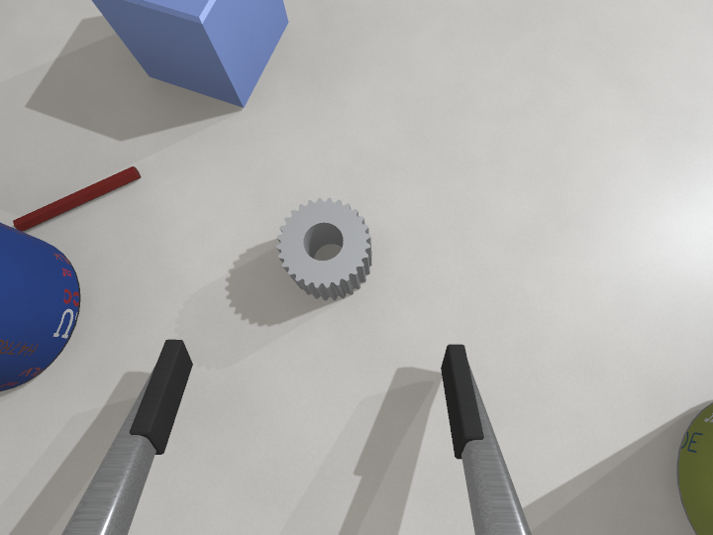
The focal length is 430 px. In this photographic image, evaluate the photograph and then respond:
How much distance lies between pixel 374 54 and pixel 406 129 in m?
0.04

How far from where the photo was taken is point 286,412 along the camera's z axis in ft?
0.45

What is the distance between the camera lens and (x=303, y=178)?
157 mm

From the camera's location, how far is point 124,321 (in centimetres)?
14.7

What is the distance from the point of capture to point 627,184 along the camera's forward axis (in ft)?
0.49

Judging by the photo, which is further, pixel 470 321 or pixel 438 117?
pixel 438 117

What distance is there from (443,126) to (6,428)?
180mm

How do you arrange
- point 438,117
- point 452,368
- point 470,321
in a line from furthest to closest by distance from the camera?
point 438,117 > point 470,321 > point 452,368

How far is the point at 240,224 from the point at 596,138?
132 mm

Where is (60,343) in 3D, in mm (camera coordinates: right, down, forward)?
(-95, 24, 139)

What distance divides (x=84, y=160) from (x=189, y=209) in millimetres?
48

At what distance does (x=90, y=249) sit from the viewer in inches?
6.10

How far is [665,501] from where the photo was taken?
0.12m

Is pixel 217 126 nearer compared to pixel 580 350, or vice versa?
pixel 580 350

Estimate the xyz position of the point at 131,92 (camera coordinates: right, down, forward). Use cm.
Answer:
(-8.9, -6.9, 17.1)

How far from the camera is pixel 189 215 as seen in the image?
156 millimetres

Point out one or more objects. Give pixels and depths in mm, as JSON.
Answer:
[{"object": "gear", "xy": [318, 234], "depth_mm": 138}, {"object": "cube", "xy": [200, 41], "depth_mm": 135}]

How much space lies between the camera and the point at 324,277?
0.413 ft
